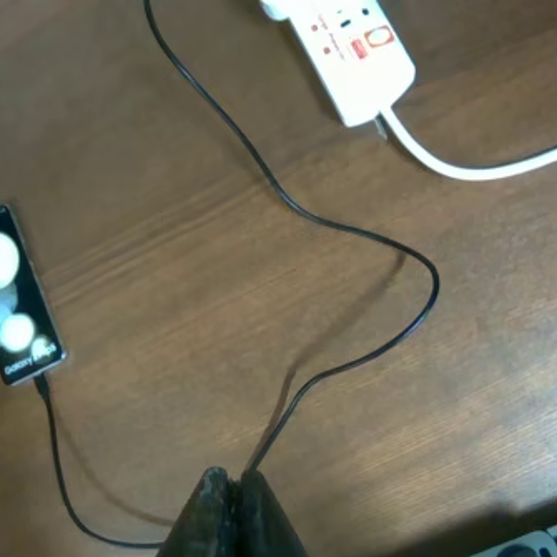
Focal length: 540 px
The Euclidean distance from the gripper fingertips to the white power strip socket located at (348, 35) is forty-two centimetres.
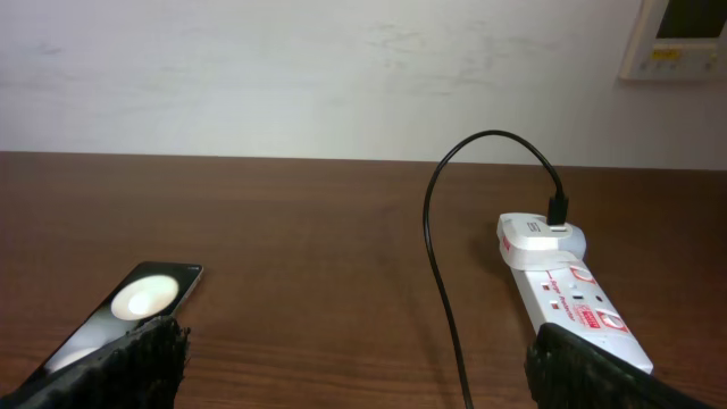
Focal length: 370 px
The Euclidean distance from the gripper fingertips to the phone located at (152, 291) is thirty-two centimetres.
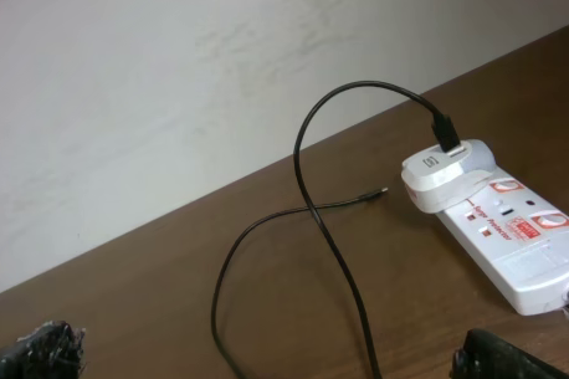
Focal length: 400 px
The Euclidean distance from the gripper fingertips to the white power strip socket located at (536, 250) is twenty-four centimetres.
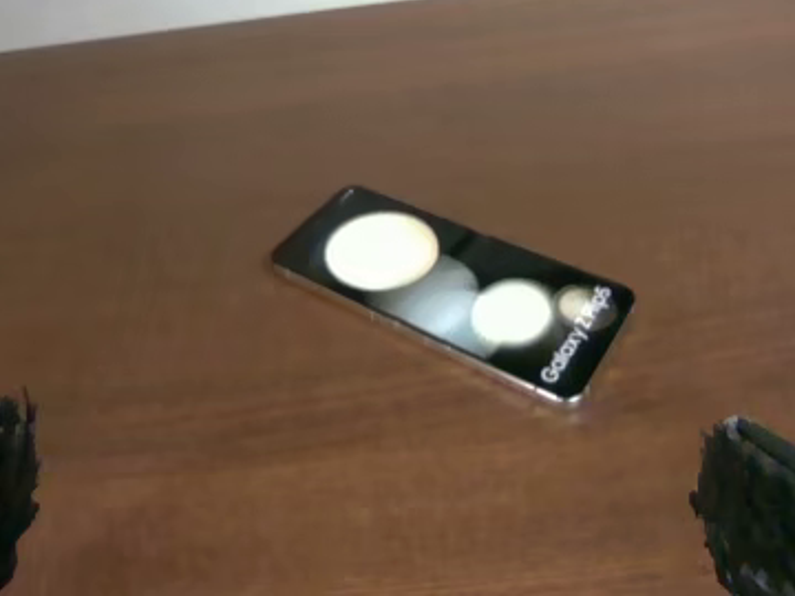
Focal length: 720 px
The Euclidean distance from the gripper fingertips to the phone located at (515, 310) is twenty-three centimetres.
